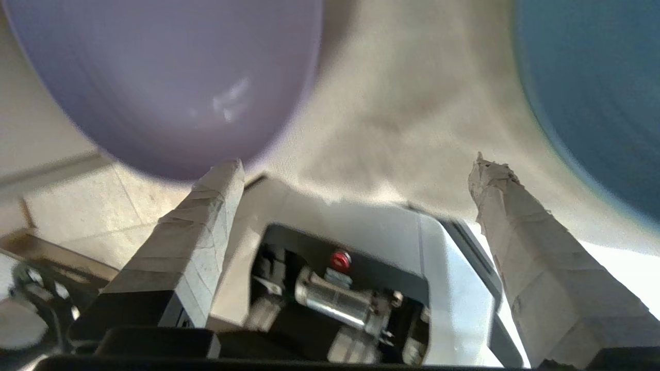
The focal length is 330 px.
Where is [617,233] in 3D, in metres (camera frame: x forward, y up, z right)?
(0.136, -0.020, 0.116)

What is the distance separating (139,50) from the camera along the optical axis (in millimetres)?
199

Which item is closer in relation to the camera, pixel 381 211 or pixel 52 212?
pixel 381 211

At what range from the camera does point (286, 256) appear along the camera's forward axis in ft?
1.97

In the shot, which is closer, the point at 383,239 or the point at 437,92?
the point at 437,92

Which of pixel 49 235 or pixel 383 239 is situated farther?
pixel 49 235

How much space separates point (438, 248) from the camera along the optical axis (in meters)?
0.43

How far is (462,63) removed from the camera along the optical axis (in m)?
0.14

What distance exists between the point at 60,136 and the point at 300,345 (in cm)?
33.4

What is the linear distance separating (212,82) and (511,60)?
0.494ft

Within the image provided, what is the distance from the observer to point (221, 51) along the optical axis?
177 mm

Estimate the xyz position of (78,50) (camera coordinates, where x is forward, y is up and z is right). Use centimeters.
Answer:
(20.6, 8.5, -16.1)

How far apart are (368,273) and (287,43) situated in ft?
1.30

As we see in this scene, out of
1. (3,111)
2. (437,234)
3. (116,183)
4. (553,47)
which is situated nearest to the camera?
(553,47)

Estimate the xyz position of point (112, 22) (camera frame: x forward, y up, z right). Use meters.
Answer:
(0.197, 0.098, -0.133)

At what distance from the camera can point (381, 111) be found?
0.16 metres

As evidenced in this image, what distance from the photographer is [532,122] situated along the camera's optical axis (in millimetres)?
133

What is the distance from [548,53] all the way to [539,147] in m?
0.04

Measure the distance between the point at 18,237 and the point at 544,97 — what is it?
74.59 inches

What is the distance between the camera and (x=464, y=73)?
0.14 m

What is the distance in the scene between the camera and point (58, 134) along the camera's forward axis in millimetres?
250

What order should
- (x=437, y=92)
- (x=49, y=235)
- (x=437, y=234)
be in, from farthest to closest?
1. (x=49, y=235)
2. (x=437, y=234)
3. (x=437, y=92)

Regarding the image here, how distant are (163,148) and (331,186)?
113 millimetres
